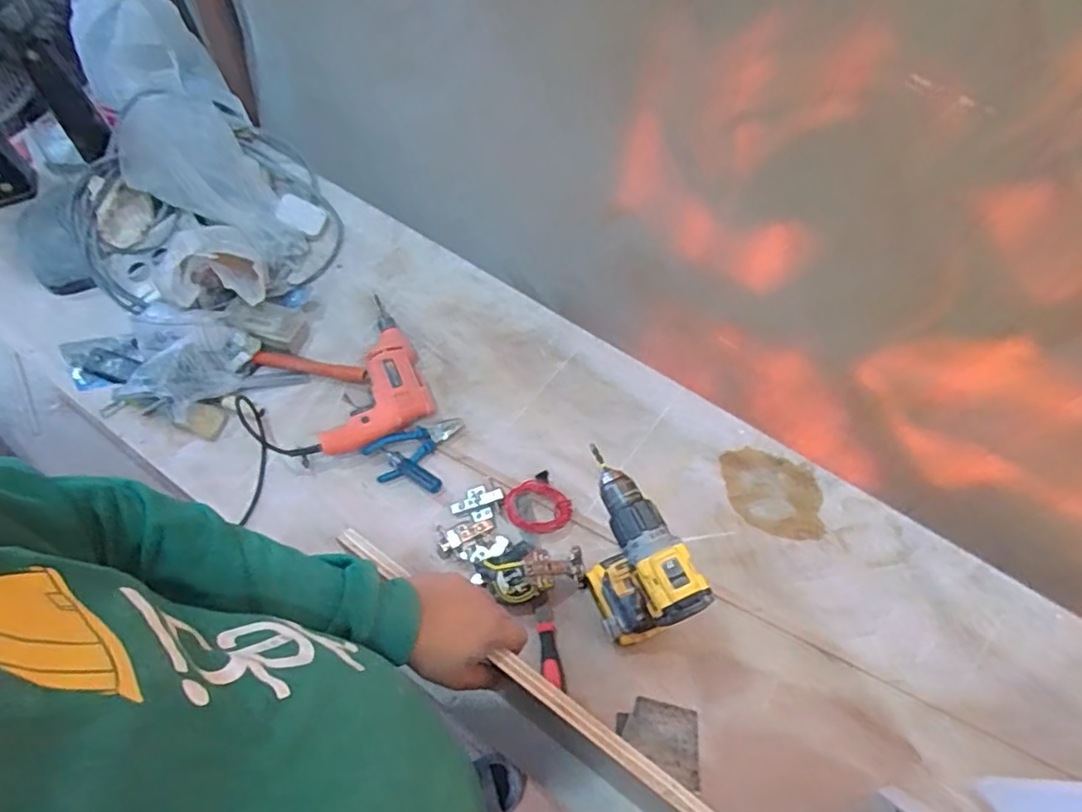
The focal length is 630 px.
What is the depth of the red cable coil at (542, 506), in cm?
92.3
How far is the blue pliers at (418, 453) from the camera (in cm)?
97.7
